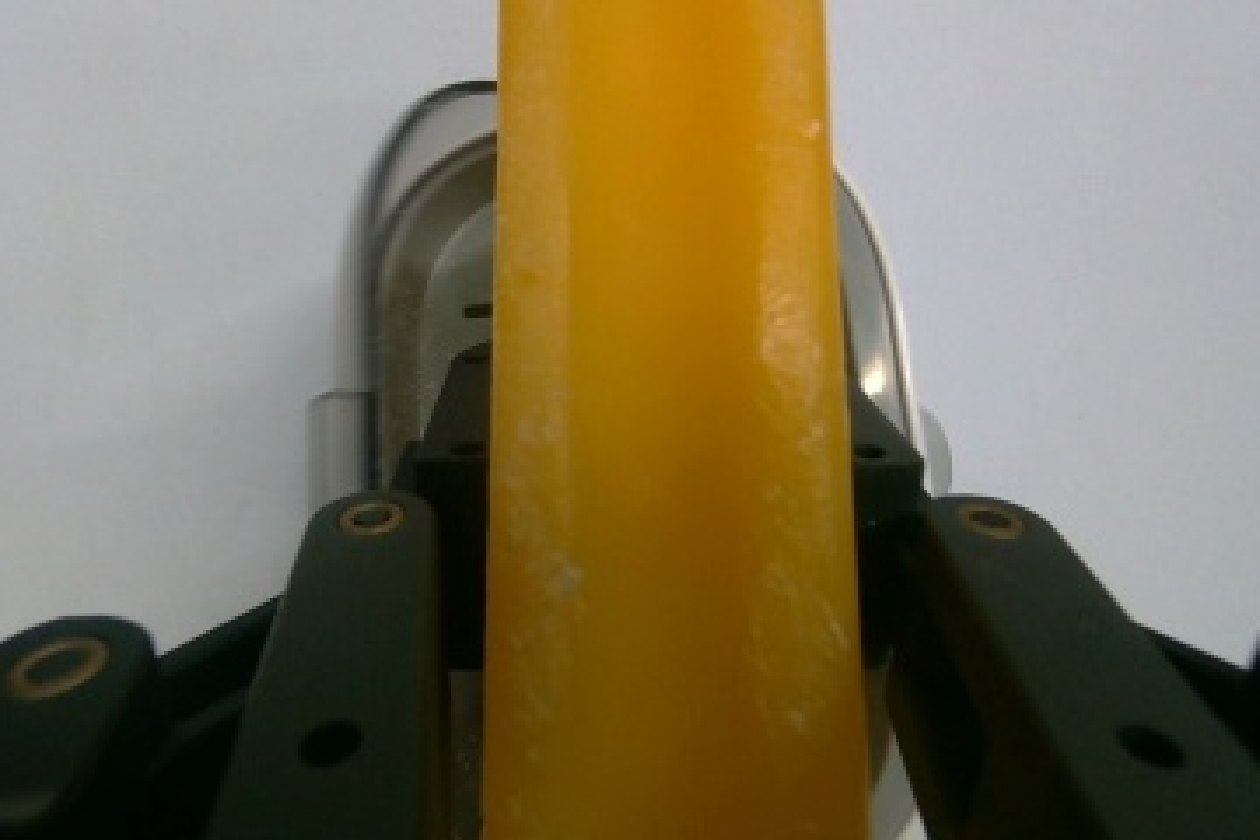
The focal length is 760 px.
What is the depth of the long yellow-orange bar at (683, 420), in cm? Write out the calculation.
True size: about 3.4 cm
Edges: (495, 420), (845, 420)
Size in the image = 845 - 495 = 350 px
Distance from the camera = focal length * true size / size in the image = 760 * 3.4 / 350 = 7.4 cm
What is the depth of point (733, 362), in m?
0.072
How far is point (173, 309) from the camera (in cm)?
14.9
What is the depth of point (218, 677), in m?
0.071
